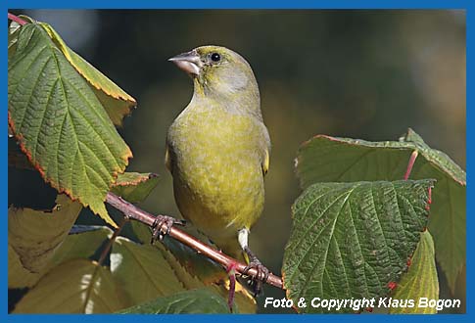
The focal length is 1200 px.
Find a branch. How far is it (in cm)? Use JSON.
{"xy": [186, 239], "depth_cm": 69.1}
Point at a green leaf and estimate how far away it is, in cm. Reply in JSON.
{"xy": [61, 121], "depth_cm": 64.8}
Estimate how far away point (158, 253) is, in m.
0.747
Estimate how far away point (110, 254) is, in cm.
75.9
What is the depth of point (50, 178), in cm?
63.2
